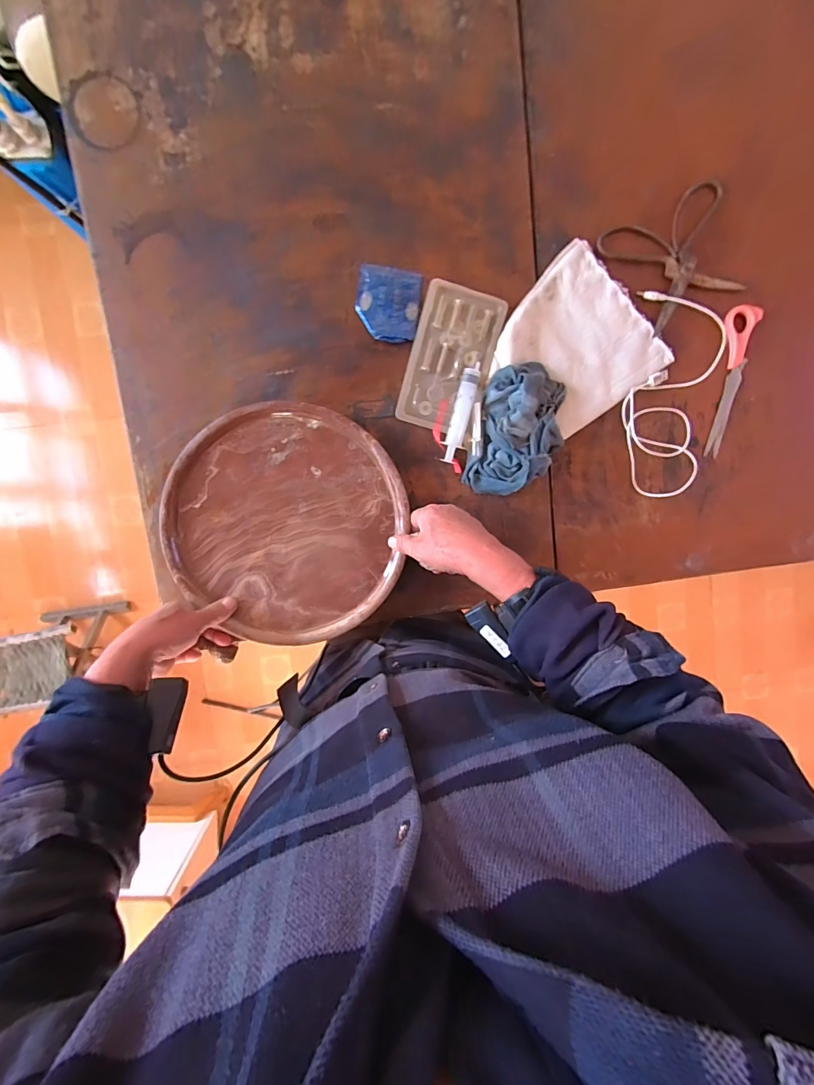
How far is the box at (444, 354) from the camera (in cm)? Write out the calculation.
Edge pixels: (470, 289), (428, 430)
True span across the view ≈ 18.9 cm
Span in pixels = √((470 - 428)² + (430 - 289)²) = 147 px
Focal length ≈ 410 px
Depth = focal length × true span / span in pixels = 410 × 18.9 / 147 = 52.7 cm
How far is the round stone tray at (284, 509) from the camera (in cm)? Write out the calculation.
Edge pixels: (159, 523), (409, 523)
True span across the view ≈ 31.7 cm
Span in pixels = 409 - 159 = 250 px
Depth = focal length × true span / span in pixels = 410 × 31.7 / 250 = 52.0 cm
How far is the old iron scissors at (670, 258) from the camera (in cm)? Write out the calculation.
Edge pixels: (597, 254), (723, 187)
True span across the view ≈ 18.3 cm
Span in pixels = √((723 - 597)² + (254 - 187)²) = 143 px
Depth = focal length × true span / span in pixels = 410 × 18.3 / 143 = 52.5 cm
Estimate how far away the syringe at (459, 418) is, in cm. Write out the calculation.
Edge pixels: (476, 363), (451, 463)
True span across the view ≈ 13.2 cm
Span in pixels = √((476 - 451)² + (463 - 363)²) = 103 px
Depth = focal length × true span / span in pixels = 410 × 13.2 / 103 = 52.5 cm
